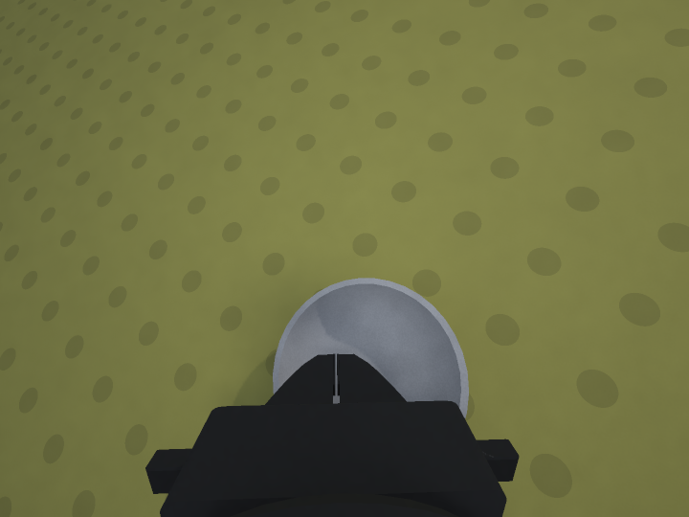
* **range to the surface at column 172, row 219 (cm):** 20.6
* **the bowl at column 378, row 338 forward distance from tips along the tool axis (cm):** 1.9
* **tool tip to the surface at column 475, row 70 along axis (cm):** 11.4
* **horizontal and vertical fingertip correction for the surface at column 172, row 219 (cm; use signs: + is left and down):** [12.4, -4.7]
* **the surface at column 30, row 205 depth along approach from fingertips (cm):** 15.8
* **Up/down to aim the fingers at the surface at column 30, row 205 (camera frame):** up
* **the surface at column 475, row 70 vertical alignment error from the gripper's centerline, hand camera (cm; use signs: + is down):** -15.0
